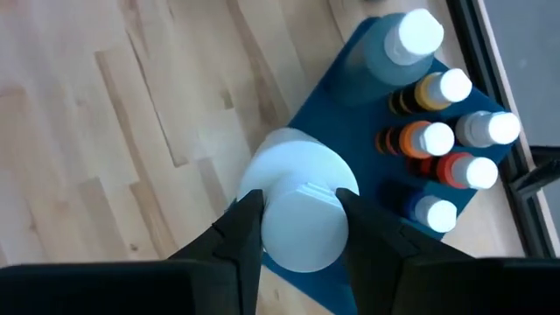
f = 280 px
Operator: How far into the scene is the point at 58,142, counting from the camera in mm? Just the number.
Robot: 325
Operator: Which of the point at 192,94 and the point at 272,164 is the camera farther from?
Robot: point at 192,94
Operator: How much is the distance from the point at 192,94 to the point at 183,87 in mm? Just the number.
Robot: 13
